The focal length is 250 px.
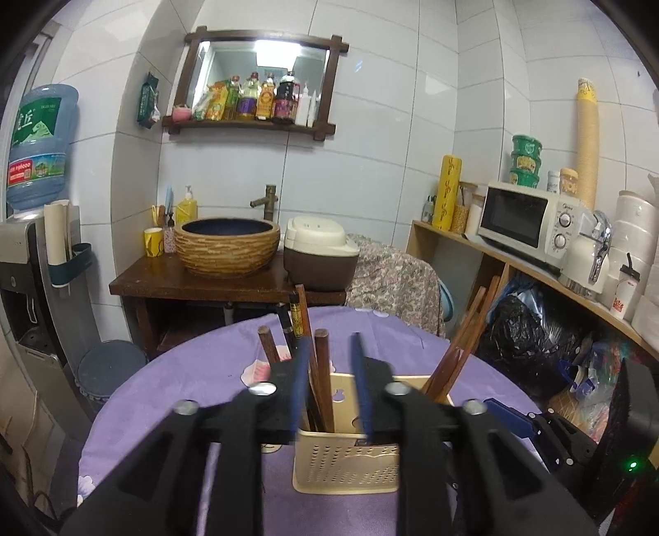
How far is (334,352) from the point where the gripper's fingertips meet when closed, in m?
0.37

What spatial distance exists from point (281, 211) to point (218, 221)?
11.56 inches

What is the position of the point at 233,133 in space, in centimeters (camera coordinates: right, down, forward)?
(-42.0, -62.1, 91.6)

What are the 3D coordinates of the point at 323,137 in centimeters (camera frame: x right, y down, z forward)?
(-2.8, -60.9, 99.1)

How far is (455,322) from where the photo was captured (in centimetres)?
117.0

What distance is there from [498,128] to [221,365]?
1.37m

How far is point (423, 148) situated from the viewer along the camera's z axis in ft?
3.75

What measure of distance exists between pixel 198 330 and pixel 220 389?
65.0 centimetres

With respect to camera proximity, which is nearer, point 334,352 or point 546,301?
point 334,352

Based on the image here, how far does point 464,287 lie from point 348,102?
41.53 inches

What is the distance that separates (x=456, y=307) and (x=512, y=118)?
1.01m

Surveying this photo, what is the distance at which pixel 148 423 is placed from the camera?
9.57 inches

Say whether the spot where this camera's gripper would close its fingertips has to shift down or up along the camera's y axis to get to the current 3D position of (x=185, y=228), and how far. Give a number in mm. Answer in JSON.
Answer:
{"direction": "up", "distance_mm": 209}

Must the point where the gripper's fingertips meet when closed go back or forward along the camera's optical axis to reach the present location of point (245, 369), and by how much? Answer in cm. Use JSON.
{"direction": "forward", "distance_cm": 26.9}

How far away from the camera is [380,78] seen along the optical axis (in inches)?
37.44

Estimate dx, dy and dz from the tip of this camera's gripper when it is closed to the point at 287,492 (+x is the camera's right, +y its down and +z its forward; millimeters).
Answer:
(-49, 217, 81)

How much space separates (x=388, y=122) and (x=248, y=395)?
1298 millimetres

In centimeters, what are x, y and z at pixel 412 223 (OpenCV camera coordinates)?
(44.2, -28.5, 129.0)

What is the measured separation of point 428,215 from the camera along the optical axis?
1220mm

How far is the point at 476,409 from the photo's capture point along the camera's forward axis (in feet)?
0.21

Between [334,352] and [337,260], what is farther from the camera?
[337,260]

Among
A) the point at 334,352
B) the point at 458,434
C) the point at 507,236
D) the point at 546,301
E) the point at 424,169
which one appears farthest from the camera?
the point at 424,169

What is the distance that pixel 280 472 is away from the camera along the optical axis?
0.779 feet

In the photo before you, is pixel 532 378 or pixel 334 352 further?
pixel 532 378

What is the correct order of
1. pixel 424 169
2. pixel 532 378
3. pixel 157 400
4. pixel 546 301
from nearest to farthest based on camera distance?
pixel 157 400 < pixel 532 378 < pixel 546 301 < pixel 424 169

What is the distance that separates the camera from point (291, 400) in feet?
0.26

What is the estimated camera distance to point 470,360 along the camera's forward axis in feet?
1.62
